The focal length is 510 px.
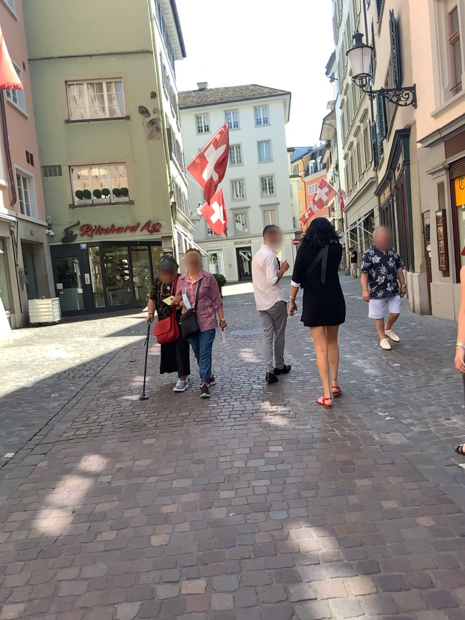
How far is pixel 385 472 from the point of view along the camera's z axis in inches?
124

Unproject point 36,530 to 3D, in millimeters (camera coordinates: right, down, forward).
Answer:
(-1059, 1194, 2766)

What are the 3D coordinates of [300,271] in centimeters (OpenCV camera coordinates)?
(61, -34, 471)

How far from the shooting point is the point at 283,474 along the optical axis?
3197 mm

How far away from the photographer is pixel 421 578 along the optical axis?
2111 mm

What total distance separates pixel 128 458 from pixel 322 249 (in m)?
2.40

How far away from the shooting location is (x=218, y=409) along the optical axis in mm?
4703

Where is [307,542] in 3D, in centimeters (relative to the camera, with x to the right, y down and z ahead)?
(35, 110, 242)

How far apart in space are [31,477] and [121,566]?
146 cm

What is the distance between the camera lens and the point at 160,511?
2.84 meters

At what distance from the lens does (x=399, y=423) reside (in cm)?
402

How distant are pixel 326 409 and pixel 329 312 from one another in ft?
2.81

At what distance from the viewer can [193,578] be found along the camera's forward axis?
220cm

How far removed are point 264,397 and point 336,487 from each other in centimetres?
202

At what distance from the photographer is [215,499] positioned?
115 inches

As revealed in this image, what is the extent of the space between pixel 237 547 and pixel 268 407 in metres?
2.28

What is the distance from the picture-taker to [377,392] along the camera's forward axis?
4875mm
